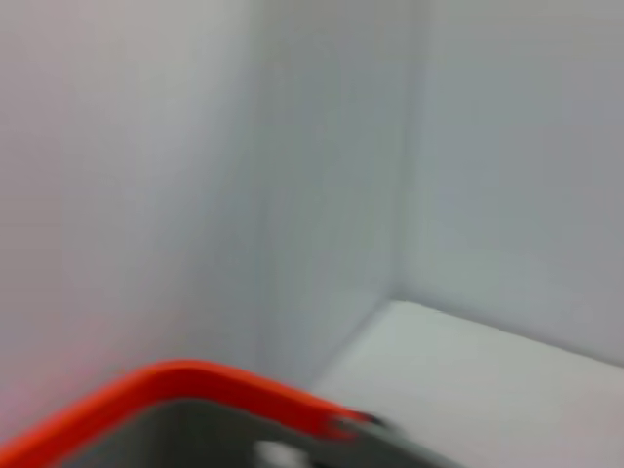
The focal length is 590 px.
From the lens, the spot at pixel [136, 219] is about 40.7 centimetres away.
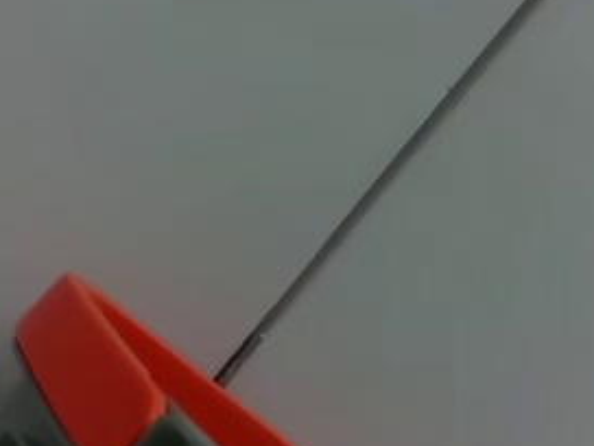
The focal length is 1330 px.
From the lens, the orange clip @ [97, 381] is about 31.9 centimetres away.
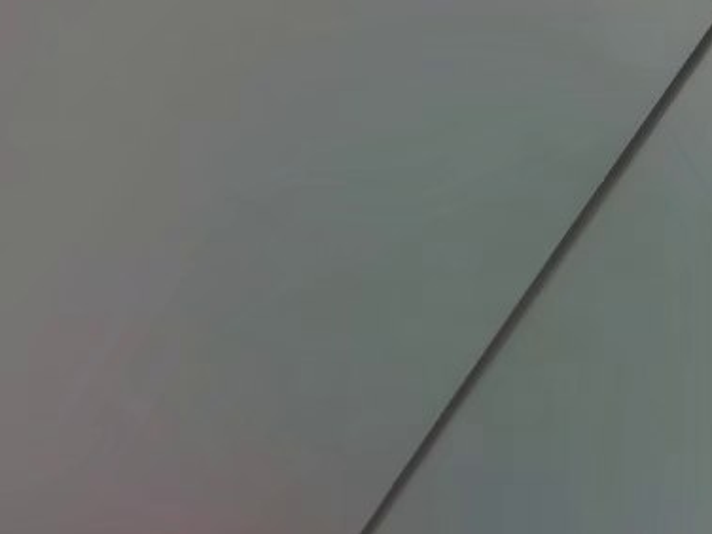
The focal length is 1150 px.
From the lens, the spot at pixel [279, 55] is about 45.9 centimetres away.
